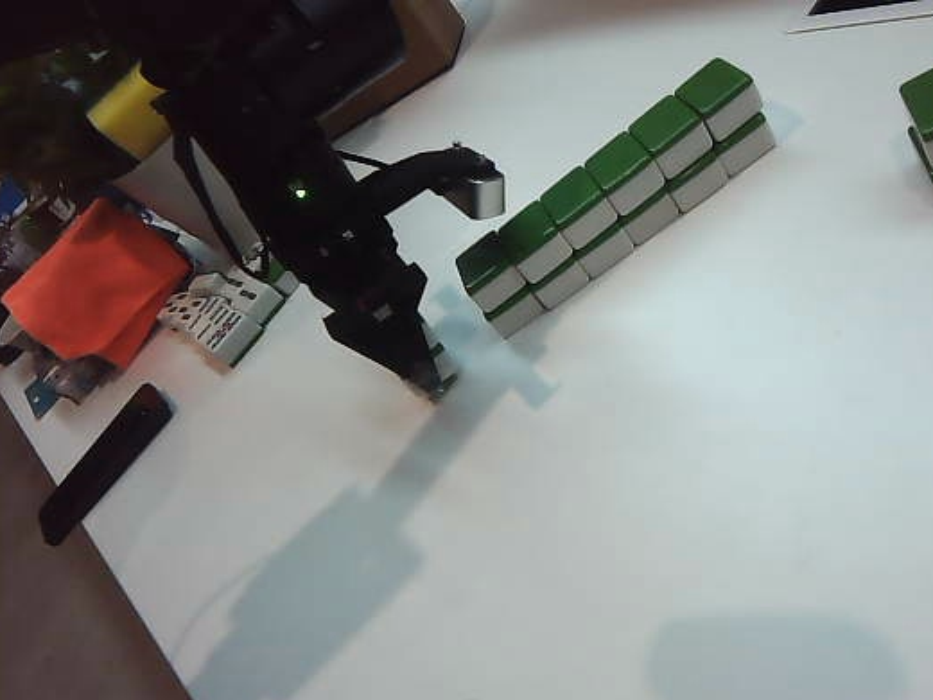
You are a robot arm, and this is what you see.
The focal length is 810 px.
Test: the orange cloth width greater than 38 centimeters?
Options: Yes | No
No
